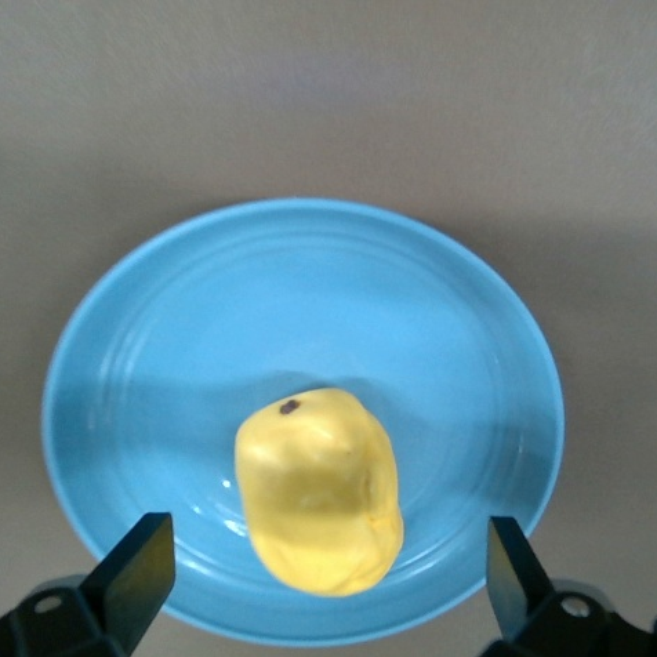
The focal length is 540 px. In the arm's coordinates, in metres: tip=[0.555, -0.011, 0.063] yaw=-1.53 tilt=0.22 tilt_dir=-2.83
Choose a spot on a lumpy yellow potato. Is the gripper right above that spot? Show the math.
Lumpy yellow potato: at (316, 472)
Where the gripper would land: (334, 487)
Error right in the picture ≈ -0.007 m
Error up in the picture ≈ 0.006 m
Picture right, in the arm's axes = (cos(yaw), sin(yaw)) = (cos(-1.53), sin(-1.53)) = (0.041, -0.999)
Picture up, in the arm's axes = (-sin(yaw), cos(yaw)) = (0.999, 0.041)
Move = error right × picture right + error up × picture up = -0.007 × (0.041, -0.999) + 0.006 × (0.999, 0.041) = (0.006, 0.007) m
Target = tip + move = (0.555, -0.011) + (0.006, 0.007) = (0.561, -0.004) m
Length of the move = √(0.006² + 0.007²) = 0.009 m
Lined up (within 0.02 m)? 0.009 < 0.02, so yes
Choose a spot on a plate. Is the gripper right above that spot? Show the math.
Plate: at (254, 304)
Where the gripper would land: (334, 487)
Error right in the picture ≈ -0.029 m
Error up in the picture ≈ 0.056 m
Picture right, in the arm's axes = (cos(yaw), sin(yaw)) = (cos(-1.53), sin(-1.53)) = (0.041, -0.999)
Picture up, in the arm's axes = (-sin(yaw), cos(yaw)) = (0.999, 0.041)
Move = error right × picture right + error up × picture up = -0.029 × (0.041, -0.999) + 0.056 × (0.999, 0.041) = (0.055, 0.031) m
Target = tip + move = (0.555, -0.011) + (0.055, 0.031) = (0.610, 0.020) m
Length of the move = √(0.055² + 0.031²) = 0.063 m
Lined up (within 0.02 m)? 0.063 ≥ 0.02, so no
